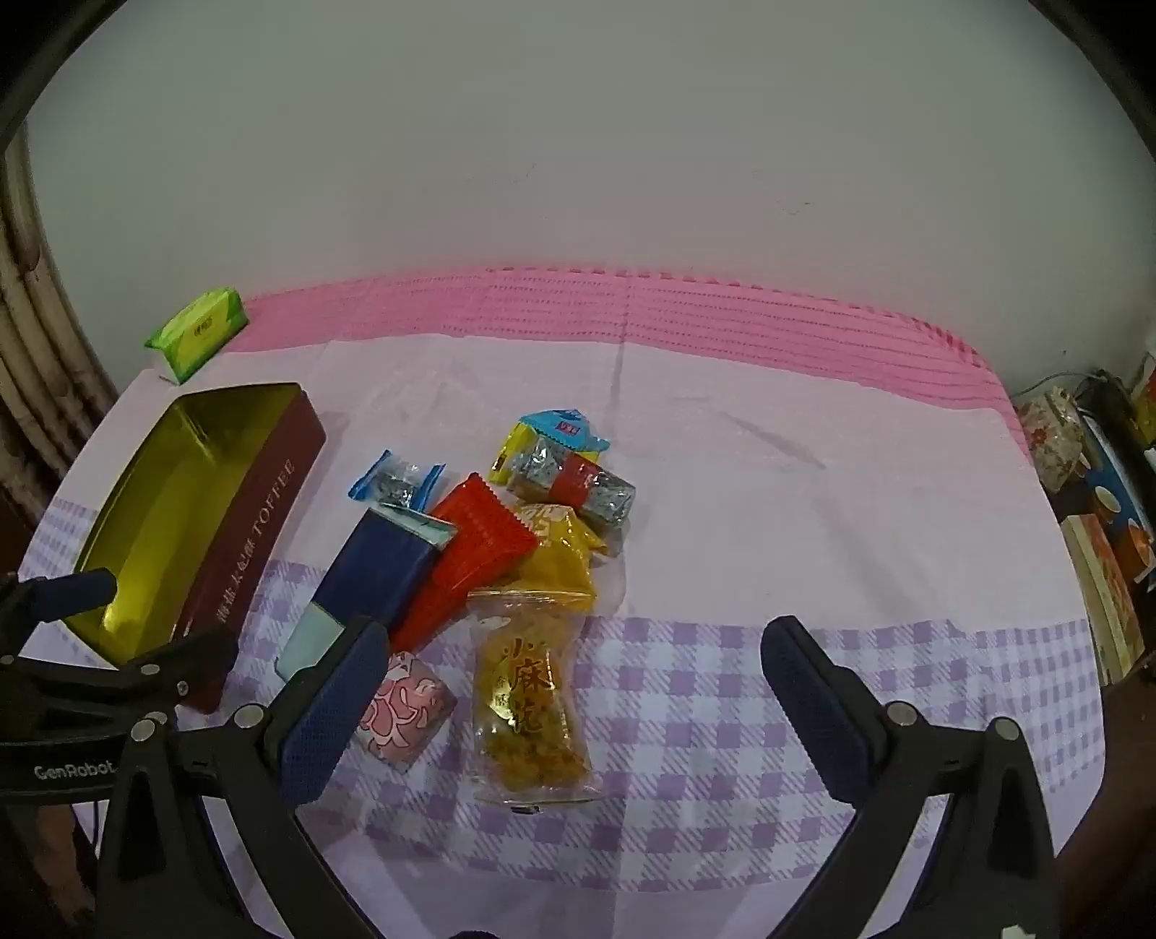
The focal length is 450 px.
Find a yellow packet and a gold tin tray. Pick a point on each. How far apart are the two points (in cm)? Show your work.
Yellow packet: at (555, 572), depth: about 21.1 cm
Gold tin tray: at (214, 471), depth: about 28.4 cm
Gap in the image plane: about 30.1 cm
Depth gap = 28.4 - 21.1 = 7.3 cm
Straight-line distance = sqrt(gap in the image plane^2 + depth gap^2) = sqrt(30.1^2 + 7.3^2) = 31.0 cm
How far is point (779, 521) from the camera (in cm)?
25.8
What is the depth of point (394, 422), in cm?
31.4
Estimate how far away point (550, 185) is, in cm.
39.3
